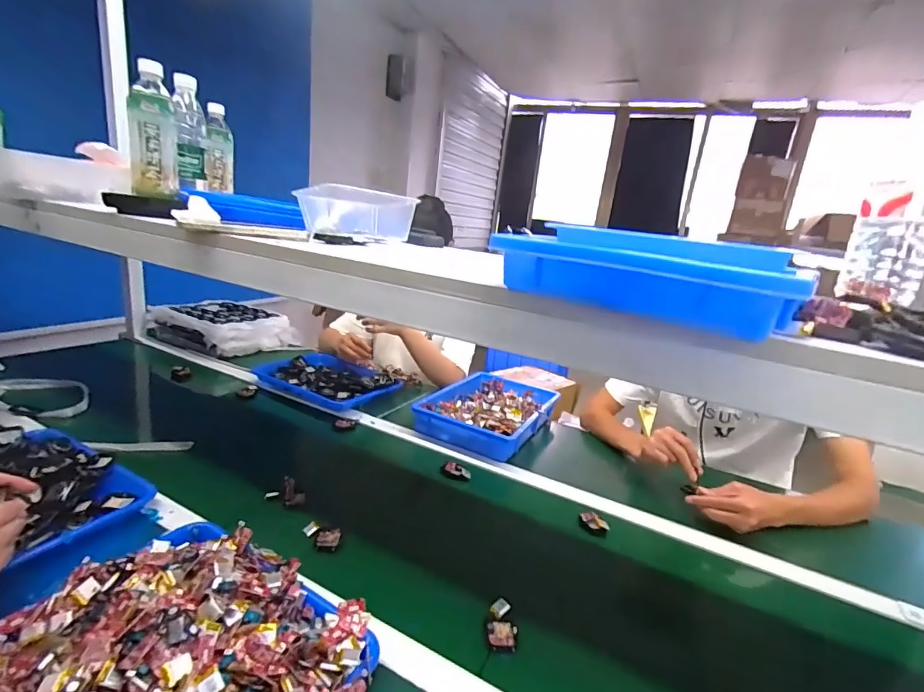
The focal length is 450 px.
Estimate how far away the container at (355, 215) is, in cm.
67.9
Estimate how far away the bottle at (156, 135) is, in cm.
70.2
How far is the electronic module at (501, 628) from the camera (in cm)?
55.3
